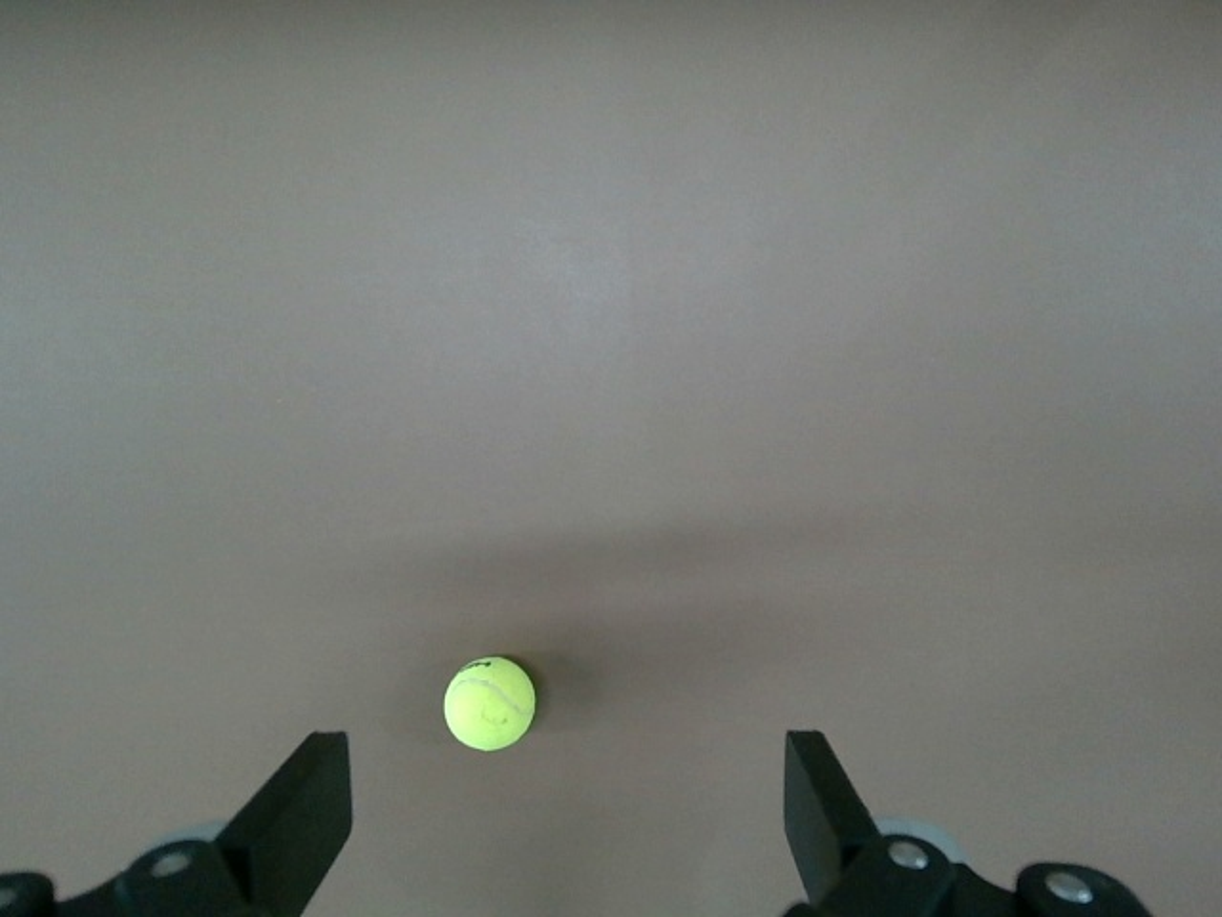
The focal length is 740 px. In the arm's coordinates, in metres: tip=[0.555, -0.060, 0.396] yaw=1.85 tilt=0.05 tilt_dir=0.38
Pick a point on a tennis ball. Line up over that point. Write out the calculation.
Tennis ball: pixel (489, 696)
Going straight down, the gripper lands at: (601, 468)
Gap right in the picture ≈ -0.082 m
Gap up in the picture ≈ -0.153 m
Picture right, in the arm's axes = (cos(yaw), sin(yaw)) = (cos(1.85), sin(1.85)) = (-0.276, 0.961)
Picture up, in the arm's axes = (-sin(yaw), cos(yaw)) = (-0.961, -0.276)
Move = gap right * picture right + gap up * picture up = -0.082 * (-0.276, 0.961) + (-0.153) * (-0.961, -0.276) = (0.170, -0.037) m
Goal = tip + move = (0.555, -0.060) + (0.170, -0.037) = (0.725, -0.097) m
Distance to move = sqrt(0.170^2 + (-0.037)^2) = 0.174 m
Already lined up (within 0.02 m)? 0.174 >= 0.02, so no
